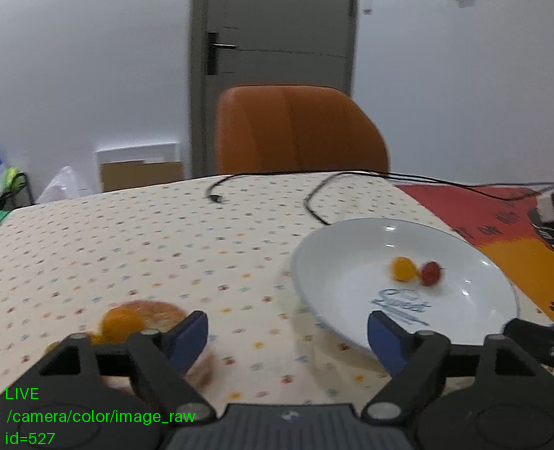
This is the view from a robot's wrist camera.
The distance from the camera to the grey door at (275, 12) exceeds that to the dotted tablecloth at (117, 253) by 43.5 inches.
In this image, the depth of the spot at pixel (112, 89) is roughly 56.2 inches.
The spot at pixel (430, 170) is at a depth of 46.8 inches.
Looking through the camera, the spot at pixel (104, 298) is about 10.9 inches away.
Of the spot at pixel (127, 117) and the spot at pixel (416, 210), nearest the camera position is the spot at pixel (416, 210).
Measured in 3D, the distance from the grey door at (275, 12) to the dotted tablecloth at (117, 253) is 63.0 inches.
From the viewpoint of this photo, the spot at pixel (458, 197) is 21.7 inches away.
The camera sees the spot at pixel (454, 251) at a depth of 12.4 inches.
